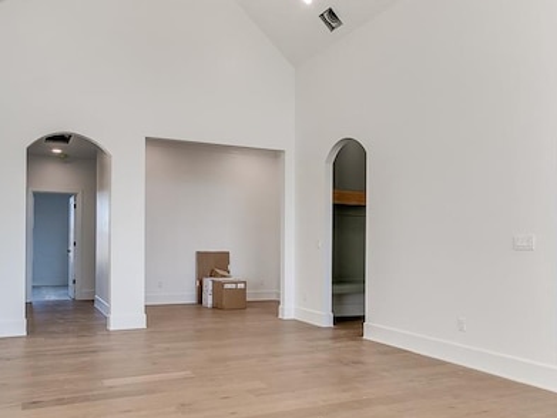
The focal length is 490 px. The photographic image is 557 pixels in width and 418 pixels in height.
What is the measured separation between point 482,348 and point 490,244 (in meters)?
0.89

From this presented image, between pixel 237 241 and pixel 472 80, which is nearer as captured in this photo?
pixel 472 80

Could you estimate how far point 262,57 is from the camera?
7059 mm

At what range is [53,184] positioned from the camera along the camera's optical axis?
9156 mm

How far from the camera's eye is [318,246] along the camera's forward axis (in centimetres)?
663

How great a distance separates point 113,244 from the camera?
594 cm

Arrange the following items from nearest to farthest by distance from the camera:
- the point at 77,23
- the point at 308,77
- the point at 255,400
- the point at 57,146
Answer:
1. the point at 255,400
2. the point at 77,23
3. the point at 308,77
4. the point at 57,146

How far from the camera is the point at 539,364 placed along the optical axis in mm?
3818

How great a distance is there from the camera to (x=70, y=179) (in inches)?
367

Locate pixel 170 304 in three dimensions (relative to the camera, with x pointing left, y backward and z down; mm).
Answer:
(1866, -8419, 1644)

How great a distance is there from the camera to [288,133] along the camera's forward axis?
7204mm

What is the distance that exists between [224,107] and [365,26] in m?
2.10

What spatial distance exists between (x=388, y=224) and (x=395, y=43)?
195 cm

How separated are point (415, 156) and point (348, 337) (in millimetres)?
2186

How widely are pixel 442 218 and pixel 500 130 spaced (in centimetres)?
98

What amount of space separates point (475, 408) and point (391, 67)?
3599 millimetres

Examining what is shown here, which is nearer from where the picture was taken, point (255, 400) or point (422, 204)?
point (255, 400)

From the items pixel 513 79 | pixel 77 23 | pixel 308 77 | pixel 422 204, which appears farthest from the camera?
pixel 308 77

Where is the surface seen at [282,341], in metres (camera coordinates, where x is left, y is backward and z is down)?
(-0.04, -5.40, 1.45)

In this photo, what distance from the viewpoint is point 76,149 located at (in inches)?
337

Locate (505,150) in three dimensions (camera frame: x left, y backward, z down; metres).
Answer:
(-1.87, -4.19, -0.48)

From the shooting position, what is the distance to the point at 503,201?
165 inches

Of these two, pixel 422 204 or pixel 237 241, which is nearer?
pixel 422 204
